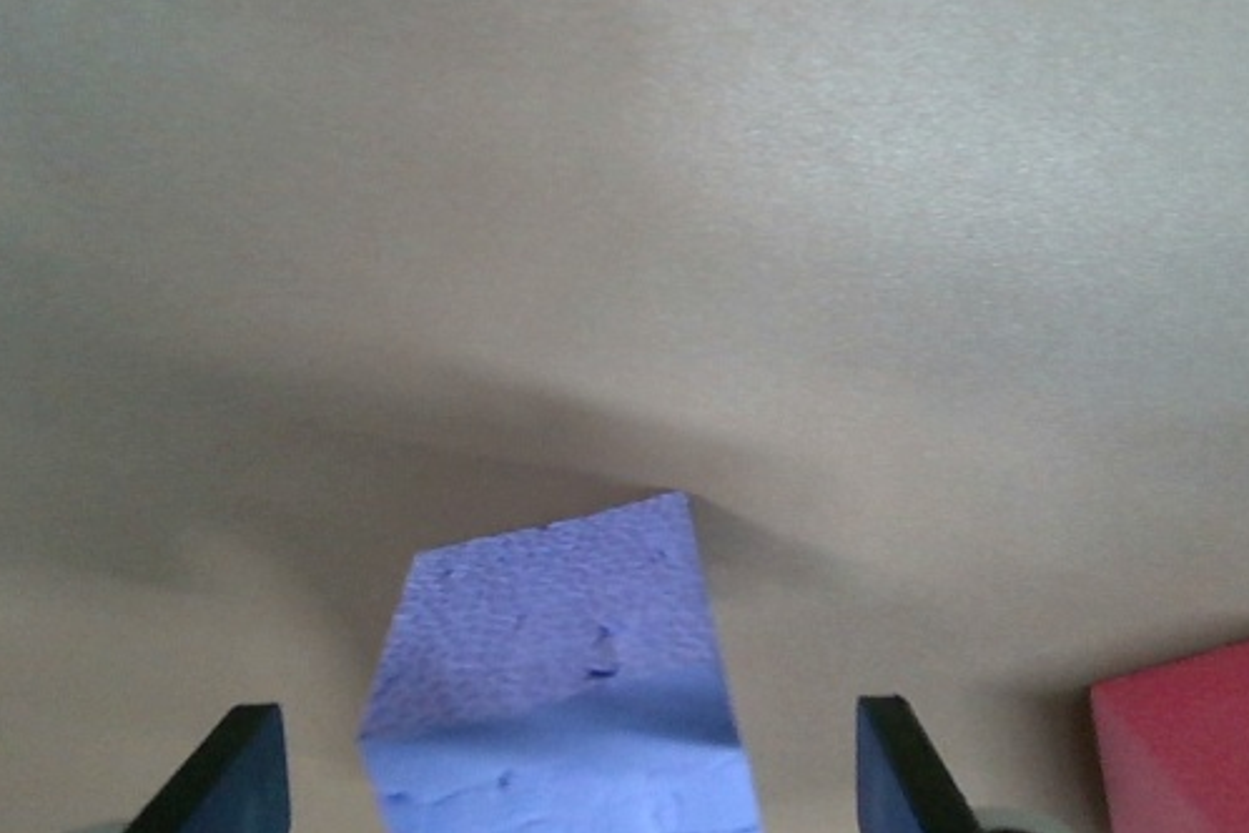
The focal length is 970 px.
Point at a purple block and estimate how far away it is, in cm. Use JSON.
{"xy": [550, 748], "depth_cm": 15.1}
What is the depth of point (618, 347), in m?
0.198
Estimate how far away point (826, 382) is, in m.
0.202
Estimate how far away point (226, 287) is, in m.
0.190
